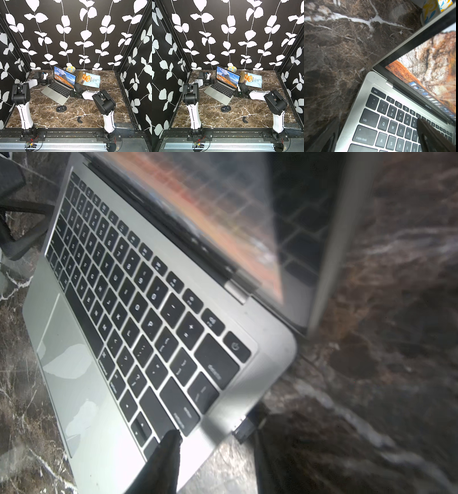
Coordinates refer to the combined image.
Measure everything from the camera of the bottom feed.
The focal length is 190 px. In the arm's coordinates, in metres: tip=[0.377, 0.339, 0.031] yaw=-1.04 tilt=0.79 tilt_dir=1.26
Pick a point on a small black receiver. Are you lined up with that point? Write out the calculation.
Small black receiver: at (245, 427)
Where the gripper would land, going straight down: (224, 431)
Error right in the image ≈ 0.010 m
Error up in the image ≈ 0.002 m
Image right, in the arm's axes = (cos(yaw), sin(yaw)) = (cos(-1.04), sin(-1.04)) = (0.506, -0.862)
Image up, in the arm's axes = (-sin(yaw), cos(yaw)) = (0.862, 0.506)
Move = error right × image right + error up × image up = 0.010 × (0.506, -0.862) + 0.002 × (0.862, 0.506) = (0.007, -0.008) m
New position = tip + move = (0.377, 0.339) + (0.007, -0.008) = (0.384, 0.331) m
Distance to move = √(0.007² + (-0.008)²) = 0.011 m
Lined up (within 0.02 m)? 0.011 < 0.02, so yes
